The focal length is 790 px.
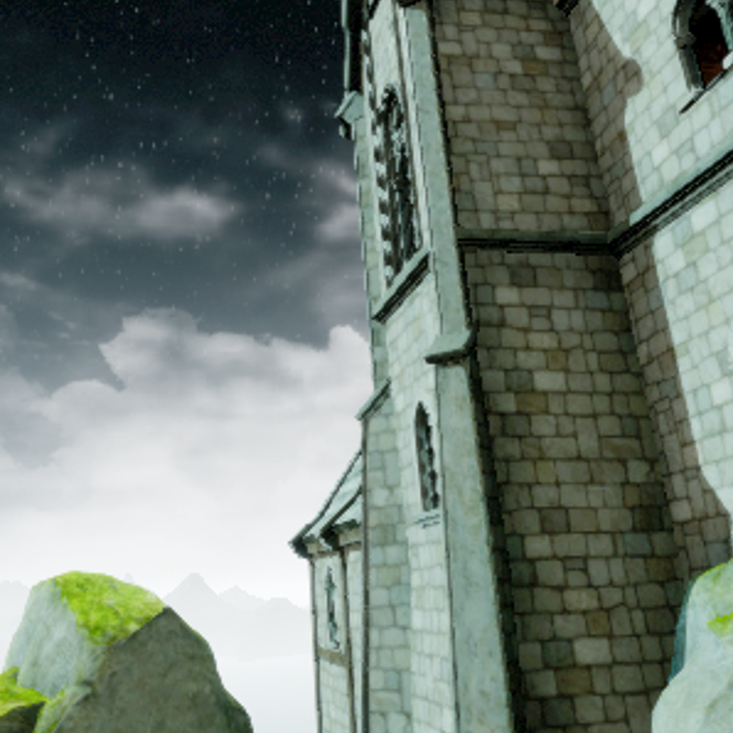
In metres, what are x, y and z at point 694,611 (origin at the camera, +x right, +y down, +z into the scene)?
(4.22, 3.10, 10.69)

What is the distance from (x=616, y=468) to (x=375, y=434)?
197 inches

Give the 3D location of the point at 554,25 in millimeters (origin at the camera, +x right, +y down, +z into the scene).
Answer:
(3638, -6654, 14875)

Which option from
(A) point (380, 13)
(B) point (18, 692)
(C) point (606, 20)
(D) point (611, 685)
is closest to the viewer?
(B) point (18, 692)

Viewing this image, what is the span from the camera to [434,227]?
13020 millimetres

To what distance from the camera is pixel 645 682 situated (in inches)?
453

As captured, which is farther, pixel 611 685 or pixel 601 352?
pixel 601 352

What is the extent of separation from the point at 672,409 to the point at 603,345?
146 cm

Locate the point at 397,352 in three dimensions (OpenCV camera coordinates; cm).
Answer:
(58, -34, 1553)

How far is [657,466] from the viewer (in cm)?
1275

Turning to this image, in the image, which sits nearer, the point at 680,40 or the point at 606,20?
the point at 680,40

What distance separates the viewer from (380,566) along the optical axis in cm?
1528

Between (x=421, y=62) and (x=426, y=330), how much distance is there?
15.8ft

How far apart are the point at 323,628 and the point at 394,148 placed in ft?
44.4

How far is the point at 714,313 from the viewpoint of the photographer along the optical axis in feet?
37.6

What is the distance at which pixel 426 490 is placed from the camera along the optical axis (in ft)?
46.7

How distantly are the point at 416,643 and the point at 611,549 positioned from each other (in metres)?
4.10

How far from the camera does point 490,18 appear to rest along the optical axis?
1451 centimetres

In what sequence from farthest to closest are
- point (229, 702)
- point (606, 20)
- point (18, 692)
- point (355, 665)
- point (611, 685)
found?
point (355, 665)
point (606, 20)
point (611, 685)
point (229, 702)
point (18, 692)

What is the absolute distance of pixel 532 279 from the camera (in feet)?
42.9

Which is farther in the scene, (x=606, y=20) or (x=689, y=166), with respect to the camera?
(x=606, y=20)

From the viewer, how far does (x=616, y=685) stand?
11.4 metres

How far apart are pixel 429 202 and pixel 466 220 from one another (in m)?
0.69
